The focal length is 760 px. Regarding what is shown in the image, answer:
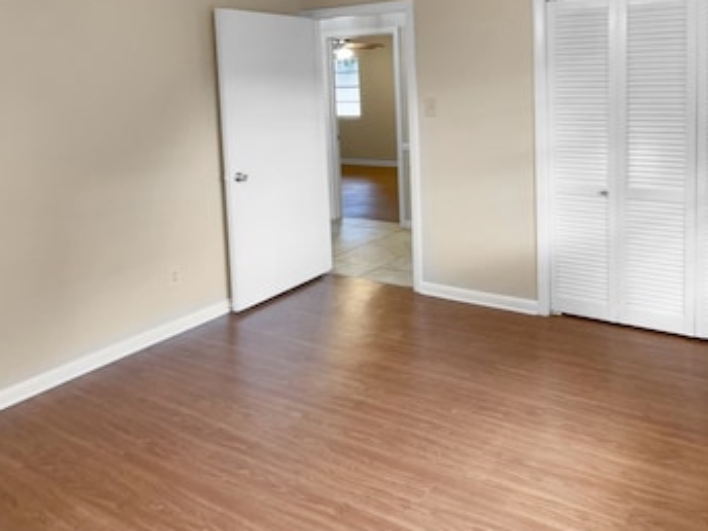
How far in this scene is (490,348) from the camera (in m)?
4.25

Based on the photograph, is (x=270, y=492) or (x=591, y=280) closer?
(x=270, y=492)

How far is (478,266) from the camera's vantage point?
5.04m

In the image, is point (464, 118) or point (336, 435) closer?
point (336, 435)

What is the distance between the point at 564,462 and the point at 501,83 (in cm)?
259

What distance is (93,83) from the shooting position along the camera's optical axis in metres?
4.22

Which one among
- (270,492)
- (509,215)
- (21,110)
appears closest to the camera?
(270,492)

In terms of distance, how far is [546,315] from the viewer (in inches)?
186

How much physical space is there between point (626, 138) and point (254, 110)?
94.2 inches

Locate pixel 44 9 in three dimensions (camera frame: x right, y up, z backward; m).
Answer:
(-1.49, 1.25, -3.94)

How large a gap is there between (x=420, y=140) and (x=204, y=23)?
1534mm

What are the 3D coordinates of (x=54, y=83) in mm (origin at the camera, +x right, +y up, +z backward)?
(-1472, 910, -4022)

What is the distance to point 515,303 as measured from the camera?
489 centimetres

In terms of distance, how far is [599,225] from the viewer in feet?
14.4

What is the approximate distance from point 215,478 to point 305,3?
12.3 ft

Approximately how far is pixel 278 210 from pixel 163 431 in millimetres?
2207

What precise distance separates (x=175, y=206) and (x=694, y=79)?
3.08m

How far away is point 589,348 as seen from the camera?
4.13 m

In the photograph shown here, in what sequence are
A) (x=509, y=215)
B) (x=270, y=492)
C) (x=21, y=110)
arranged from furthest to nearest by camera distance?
(x=509, y=215)
(x=21, y=110)
(x=270, y=492)

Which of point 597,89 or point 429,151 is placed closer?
point 597,89

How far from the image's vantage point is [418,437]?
3239 mm

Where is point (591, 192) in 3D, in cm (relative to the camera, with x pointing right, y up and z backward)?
(142, 44, -440)

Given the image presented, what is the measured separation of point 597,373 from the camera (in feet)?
12.4
